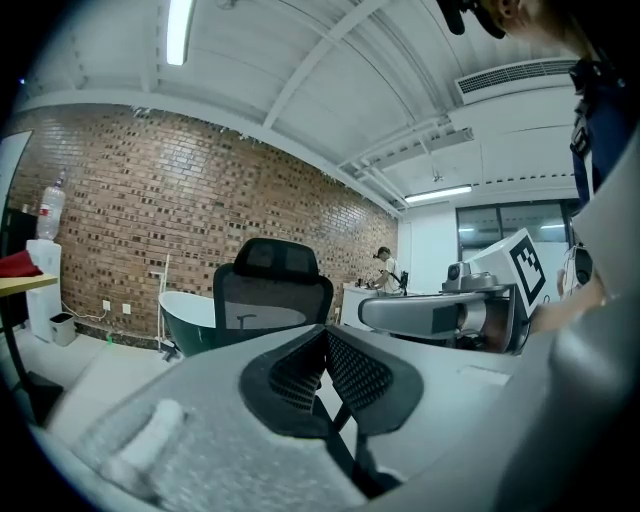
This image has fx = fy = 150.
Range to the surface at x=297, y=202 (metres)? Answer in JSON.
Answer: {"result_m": 1.88}
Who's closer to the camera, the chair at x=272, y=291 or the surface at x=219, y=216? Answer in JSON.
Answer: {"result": "chair at x=272, y=291"}
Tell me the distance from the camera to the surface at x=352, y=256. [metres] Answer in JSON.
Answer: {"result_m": 2.47}
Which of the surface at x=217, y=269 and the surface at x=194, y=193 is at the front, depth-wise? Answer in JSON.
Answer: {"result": "surface at x=217, y=269"}
